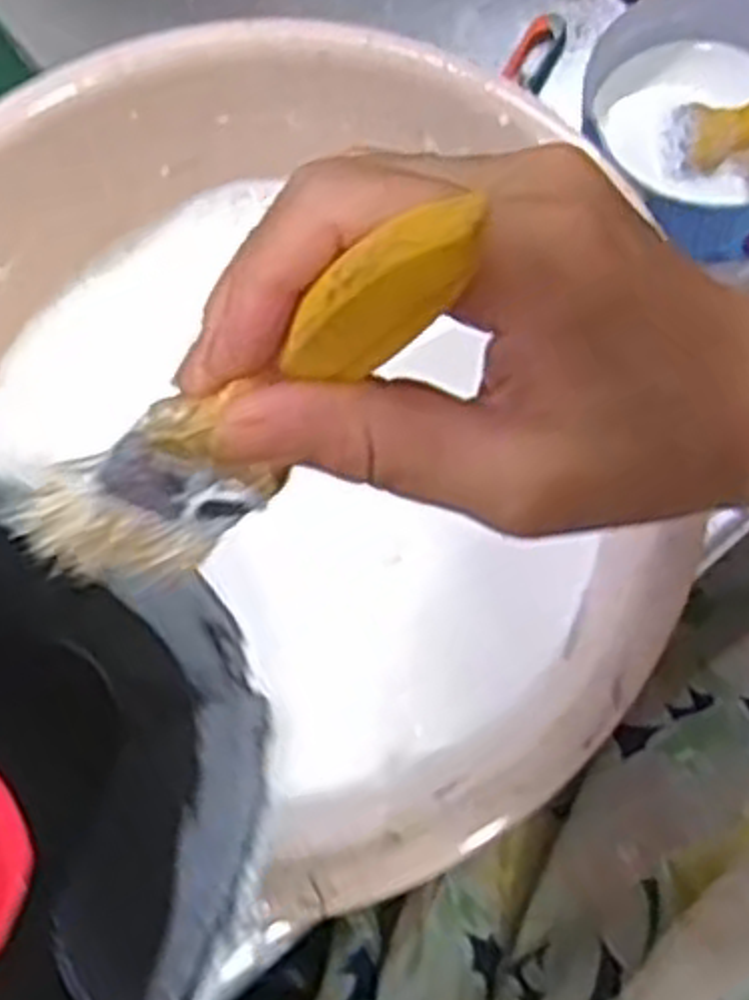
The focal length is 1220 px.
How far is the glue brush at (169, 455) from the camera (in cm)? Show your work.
Opposite edges: (30, 551), (487, 210)
Real size across the view ≈ 11.6 cm
Size in pixels = √((487 - 30)² + (551 - 210)²) = 570 px
Depth = focal length · real size / size in pixels = 1220 · 11.6 / 570 = 24.8 cm
